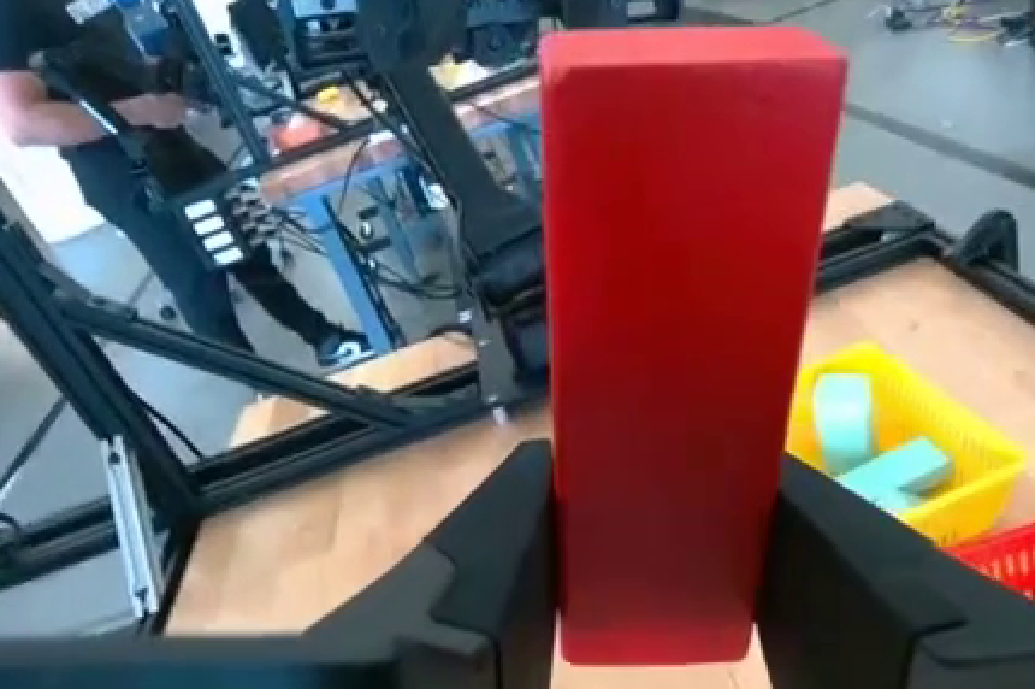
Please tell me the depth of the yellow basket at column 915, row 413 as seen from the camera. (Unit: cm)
49.9 centimetres.
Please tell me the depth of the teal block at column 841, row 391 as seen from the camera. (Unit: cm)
49.2 centimetres.
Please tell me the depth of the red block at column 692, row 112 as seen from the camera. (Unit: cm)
6.6 centimetres.
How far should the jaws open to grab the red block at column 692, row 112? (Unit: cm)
2.5 centimetres.
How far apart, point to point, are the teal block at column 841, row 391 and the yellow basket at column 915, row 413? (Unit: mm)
53 millimetres.
